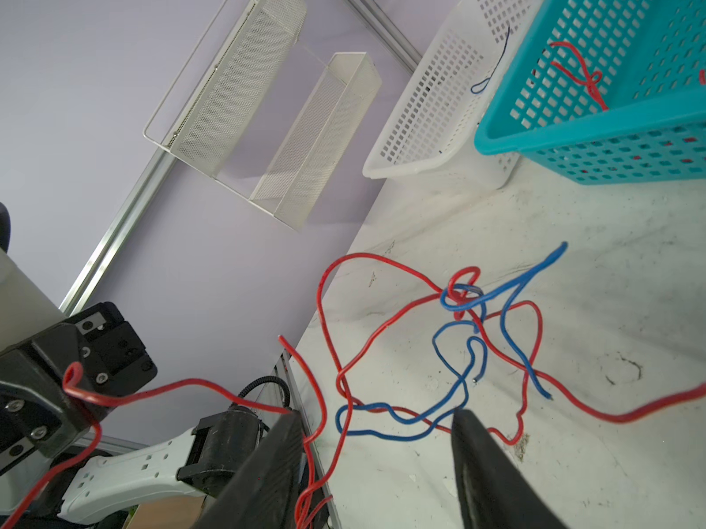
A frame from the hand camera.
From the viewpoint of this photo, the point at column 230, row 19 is 57 centimetres away.
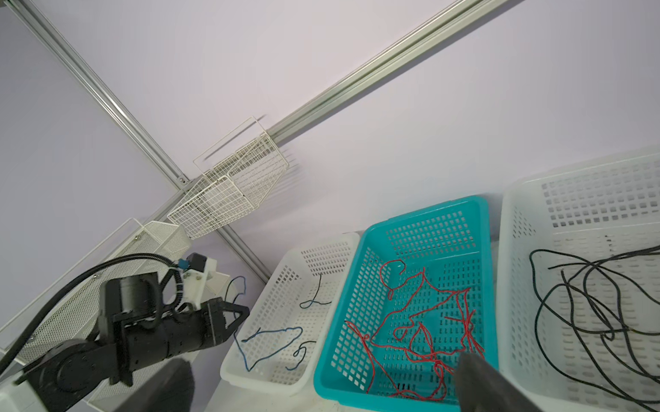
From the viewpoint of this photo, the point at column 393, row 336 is 54 centimetres away.
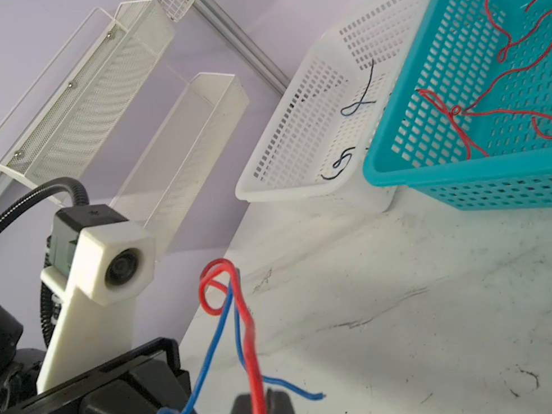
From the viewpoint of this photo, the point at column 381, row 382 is 36 centimetres away.
